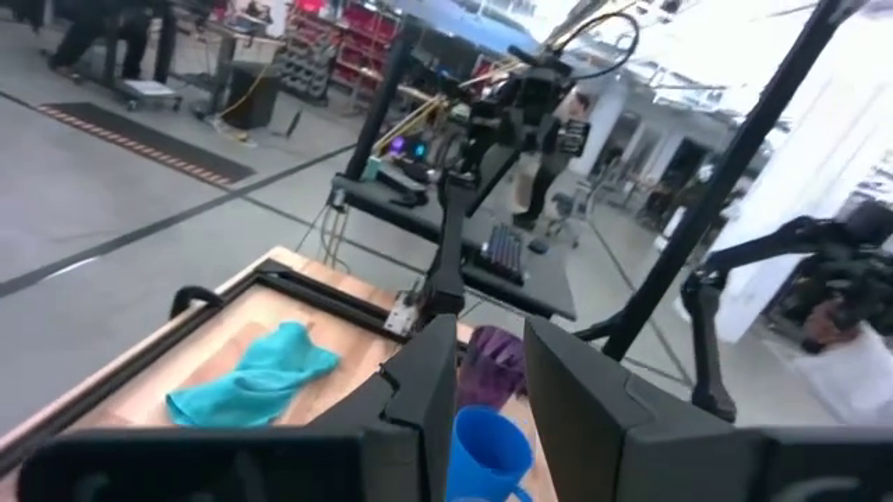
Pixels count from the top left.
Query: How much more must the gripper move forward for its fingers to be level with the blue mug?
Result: 29.3 centimetres.
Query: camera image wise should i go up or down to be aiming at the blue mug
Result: Down.
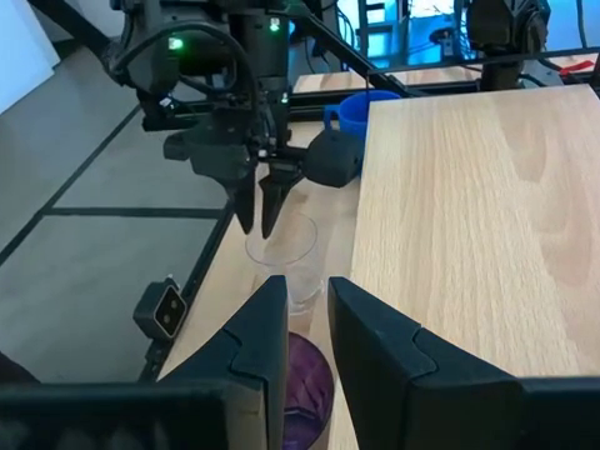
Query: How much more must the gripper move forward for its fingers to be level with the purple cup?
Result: 11.8 centimetres.
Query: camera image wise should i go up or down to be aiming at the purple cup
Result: Down.
